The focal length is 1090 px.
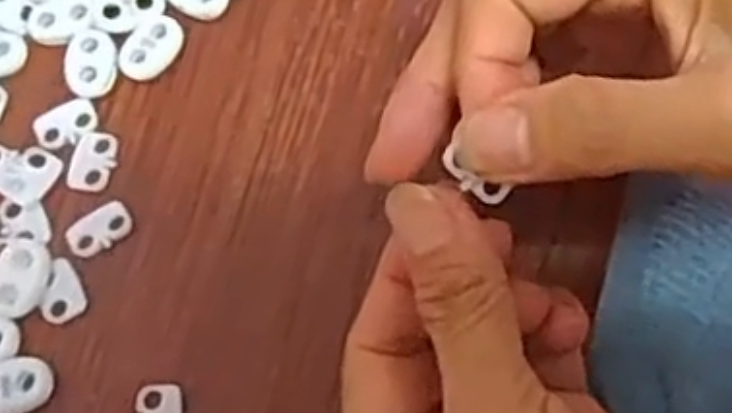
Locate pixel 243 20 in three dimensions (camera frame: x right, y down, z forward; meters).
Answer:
(-0.039, -0.060, 0.355)

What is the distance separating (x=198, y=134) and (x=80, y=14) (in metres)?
0.056

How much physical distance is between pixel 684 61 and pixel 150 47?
17.8 centimetres

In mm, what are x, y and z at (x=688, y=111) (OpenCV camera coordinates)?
(70, -20, 229)

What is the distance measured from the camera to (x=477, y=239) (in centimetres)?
24.5

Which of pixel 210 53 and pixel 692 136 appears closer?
pixel 692 136

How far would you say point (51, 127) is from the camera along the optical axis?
1.143ft

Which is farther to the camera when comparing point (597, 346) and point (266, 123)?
point (597, 346)

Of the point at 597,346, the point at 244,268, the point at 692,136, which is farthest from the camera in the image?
the point at 597,346

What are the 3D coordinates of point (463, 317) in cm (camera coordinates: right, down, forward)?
(2.1, 2.4, 23.7)

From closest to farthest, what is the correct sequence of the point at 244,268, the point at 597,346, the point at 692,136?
the point at 692,136, the point at 244,268, the point at 597,346

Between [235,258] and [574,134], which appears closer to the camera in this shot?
[574,134]

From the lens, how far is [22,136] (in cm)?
34.9

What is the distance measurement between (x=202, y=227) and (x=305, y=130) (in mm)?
43

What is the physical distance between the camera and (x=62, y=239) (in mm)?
335

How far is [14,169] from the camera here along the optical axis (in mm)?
345

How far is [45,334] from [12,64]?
88 mm

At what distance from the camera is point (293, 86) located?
0.347 meters

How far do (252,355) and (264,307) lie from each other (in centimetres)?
1.4

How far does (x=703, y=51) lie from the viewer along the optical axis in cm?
24.0

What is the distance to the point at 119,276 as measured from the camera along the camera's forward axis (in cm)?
33.1

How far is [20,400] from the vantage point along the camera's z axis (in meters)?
0.319

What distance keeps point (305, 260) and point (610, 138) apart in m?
0.120
